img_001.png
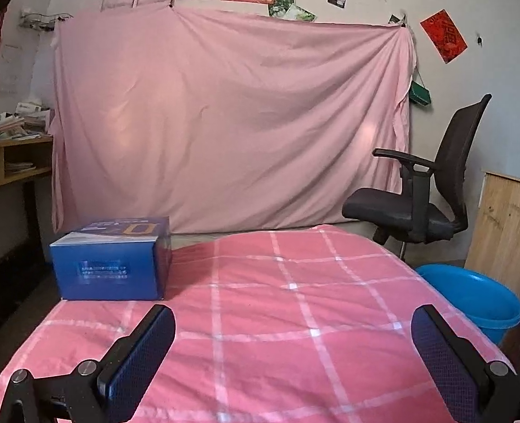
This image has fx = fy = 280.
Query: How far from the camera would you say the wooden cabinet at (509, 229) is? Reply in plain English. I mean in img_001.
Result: Maybe 658 mm.
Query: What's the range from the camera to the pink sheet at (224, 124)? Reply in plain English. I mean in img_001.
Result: It's roughly 1275 mm from the lens.
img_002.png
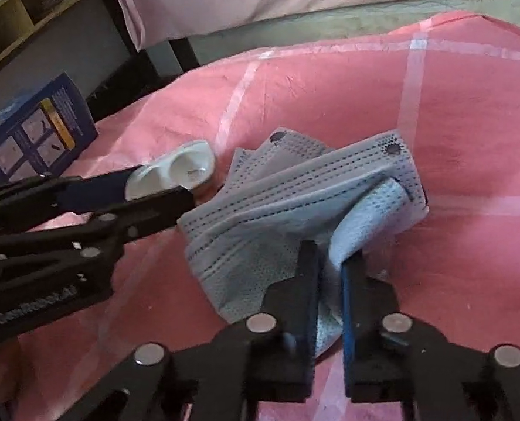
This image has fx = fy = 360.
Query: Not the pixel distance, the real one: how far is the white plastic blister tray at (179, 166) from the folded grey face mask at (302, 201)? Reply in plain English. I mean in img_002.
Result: Somewhere around 99 mm.
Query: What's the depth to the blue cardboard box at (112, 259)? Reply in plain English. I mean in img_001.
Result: I'd estimate 293 mm.
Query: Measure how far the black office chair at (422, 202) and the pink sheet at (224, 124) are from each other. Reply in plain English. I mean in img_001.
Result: It's about 918 mm.
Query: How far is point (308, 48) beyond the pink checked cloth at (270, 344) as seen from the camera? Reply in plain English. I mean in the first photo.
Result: Point (308, 48) is 963 mm farther back.
